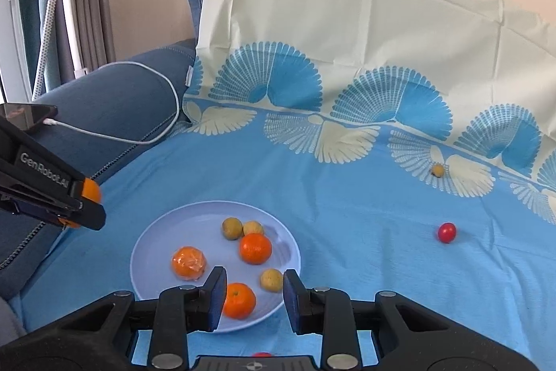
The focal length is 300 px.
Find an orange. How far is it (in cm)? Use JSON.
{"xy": [239, 303], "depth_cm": 27.9}
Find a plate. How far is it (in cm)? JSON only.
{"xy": [191, 224], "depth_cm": 38.8}
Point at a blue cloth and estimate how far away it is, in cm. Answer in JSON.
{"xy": [363, 221], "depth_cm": 41.4}
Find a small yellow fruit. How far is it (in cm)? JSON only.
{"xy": [270, 278], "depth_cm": 31.2}
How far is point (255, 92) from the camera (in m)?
0.651
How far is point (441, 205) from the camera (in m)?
0.437
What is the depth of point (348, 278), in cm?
33.4
